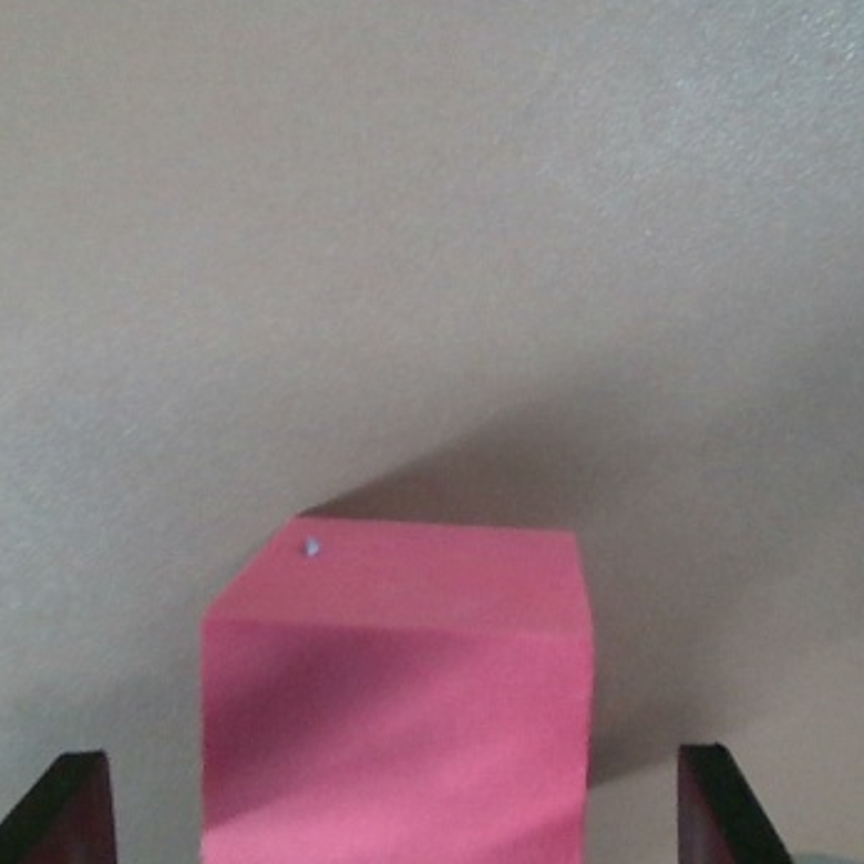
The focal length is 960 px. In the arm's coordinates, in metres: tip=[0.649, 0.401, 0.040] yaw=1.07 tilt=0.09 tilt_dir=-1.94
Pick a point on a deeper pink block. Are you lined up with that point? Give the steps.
Deeper pink block: pixel (398, 669)
Going straight down, the gripper lands at: (399, 760)
Offset right in the picture ≈ 0.003 m
Offset up in the picture ≈ 0.026 m
Picture right, in the arm's axes = (cos(yaw), sin(yaw)) = (cos(1.07), sin(1.07)) = (0.480, 0.877)
Picture up, in the arm's axes = (-sin(yaw), cos(yaw)) = (-0.877, 0.480)
Move = offset right × picture right + offset up × picture up = 0.003 × (0.480, 0.877) + 0.026 × (-0.877, 0.480) = (-0.021, 0.015) m
New position = tip + move = (0.649, 0.401) + (-0.021, 0.015) = (0.628, 0.416) m
Length of the move = √((-0.021)² + 0.015²) = 0.026 m
Lined up (within 0.02 m)? 0.026 ≥ 0.02, so no
